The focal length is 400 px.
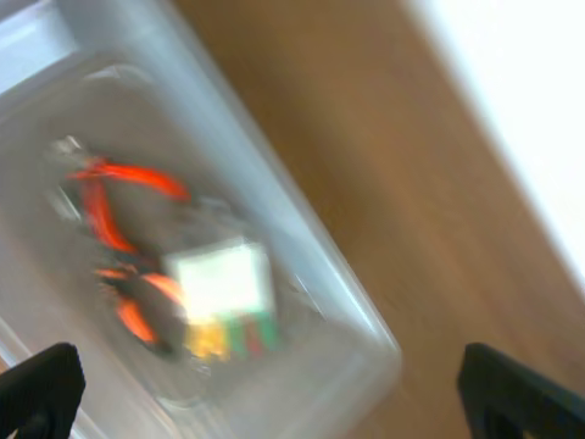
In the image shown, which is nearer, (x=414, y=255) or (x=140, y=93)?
(x=140, y=93)

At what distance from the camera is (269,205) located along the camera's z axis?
351 millimetres

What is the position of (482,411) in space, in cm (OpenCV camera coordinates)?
(4.1, 4.1, 8.8)

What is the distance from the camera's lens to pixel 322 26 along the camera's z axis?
0.368 meters

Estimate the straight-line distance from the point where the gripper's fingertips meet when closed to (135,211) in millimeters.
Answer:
255

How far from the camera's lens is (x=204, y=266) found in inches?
11.40

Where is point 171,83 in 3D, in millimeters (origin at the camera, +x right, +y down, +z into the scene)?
(-102, -114, 325)

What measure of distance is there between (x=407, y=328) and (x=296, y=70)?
267 mm

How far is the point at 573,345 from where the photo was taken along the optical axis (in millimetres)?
456

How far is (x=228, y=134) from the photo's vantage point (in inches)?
13.37

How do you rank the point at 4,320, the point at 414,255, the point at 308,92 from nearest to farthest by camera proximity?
the point at 4,320 < the point at 308,92 < the point at 414,255

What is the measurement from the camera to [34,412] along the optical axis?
0.245ft

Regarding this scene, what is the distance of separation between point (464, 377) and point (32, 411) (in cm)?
9.4

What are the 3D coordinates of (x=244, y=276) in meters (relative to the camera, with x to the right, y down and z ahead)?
(-0.038, 0.044, 0.305)

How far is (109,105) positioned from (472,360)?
0.314m

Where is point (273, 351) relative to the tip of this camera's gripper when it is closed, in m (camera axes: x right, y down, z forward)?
(-0.010, 0.083, 0.256)

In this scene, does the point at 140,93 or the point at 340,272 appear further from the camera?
the point at 340,272

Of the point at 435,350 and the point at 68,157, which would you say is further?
the point at 435,350

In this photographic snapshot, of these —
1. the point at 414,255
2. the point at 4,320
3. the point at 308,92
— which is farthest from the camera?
the point at 414,255

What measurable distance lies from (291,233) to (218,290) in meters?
0.093

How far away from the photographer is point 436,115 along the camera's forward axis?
40.5 cm

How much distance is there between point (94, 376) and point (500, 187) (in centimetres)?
42.6

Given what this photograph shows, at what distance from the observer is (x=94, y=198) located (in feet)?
0.991

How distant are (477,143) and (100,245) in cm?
37.5

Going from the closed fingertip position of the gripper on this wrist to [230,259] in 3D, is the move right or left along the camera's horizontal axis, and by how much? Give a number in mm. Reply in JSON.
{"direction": "left", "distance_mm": 41}

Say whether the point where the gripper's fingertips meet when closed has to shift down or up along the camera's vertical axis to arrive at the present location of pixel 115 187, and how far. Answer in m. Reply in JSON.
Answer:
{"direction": "up", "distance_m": 0.061}

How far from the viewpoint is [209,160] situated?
0.334m
